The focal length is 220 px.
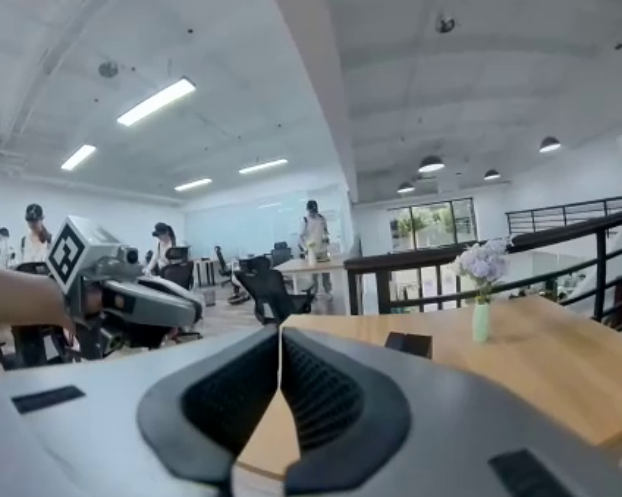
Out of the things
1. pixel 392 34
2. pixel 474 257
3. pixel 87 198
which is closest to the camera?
pixel 474 257

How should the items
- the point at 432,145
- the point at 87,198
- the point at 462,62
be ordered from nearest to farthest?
the point at 462,62 < the point at 87,198 < the point at 432,145

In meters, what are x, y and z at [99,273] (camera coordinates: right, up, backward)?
(-0.229, -0.036, -0.181)

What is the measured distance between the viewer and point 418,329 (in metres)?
0.82

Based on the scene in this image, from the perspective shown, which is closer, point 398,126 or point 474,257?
point 474,257

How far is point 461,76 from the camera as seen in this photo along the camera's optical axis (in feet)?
9.75

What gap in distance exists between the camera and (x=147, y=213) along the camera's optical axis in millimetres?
4678

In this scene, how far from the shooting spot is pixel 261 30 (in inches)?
71.11

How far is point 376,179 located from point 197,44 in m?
5.96

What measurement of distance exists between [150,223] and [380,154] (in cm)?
641.4

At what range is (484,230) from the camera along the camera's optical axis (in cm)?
662.9

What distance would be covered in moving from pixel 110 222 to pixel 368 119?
6.19 m

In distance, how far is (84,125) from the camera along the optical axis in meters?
2.35

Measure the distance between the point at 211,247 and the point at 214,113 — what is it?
10.969 feet

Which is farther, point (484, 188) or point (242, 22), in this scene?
point (484, 188)

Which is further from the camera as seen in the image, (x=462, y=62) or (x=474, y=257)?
(x=462, y=62)

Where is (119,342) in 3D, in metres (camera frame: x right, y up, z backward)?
(-0.230, -0.127, -0.210)

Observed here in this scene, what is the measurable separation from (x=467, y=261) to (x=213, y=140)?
499.3cm

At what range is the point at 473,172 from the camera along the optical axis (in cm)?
620.6

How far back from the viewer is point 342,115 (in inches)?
71.11

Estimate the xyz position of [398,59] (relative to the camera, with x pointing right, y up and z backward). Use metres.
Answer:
(1.428, 2.769, -2.570)

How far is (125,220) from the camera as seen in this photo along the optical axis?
4.13m

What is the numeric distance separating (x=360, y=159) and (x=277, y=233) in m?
3.05
